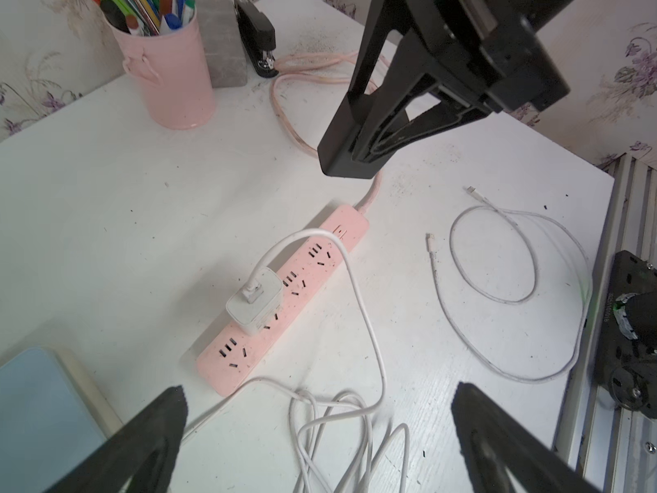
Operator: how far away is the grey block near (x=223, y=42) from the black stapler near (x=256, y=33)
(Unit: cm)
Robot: ~5.3 centimeters
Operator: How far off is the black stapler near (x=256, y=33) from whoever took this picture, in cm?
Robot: I'd estimate 40.1 centimeters.
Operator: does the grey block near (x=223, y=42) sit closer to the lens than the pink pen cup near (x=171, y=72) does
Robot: no
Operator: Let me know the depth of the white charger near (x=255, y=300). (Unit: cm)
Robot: Somewhere near 21.8 centimeters.
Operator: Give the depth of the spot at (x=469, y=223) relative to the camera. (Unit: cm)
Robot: The depth is 39.3 centimeters.
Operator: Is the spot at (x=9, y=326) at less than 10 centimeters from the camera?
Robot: no
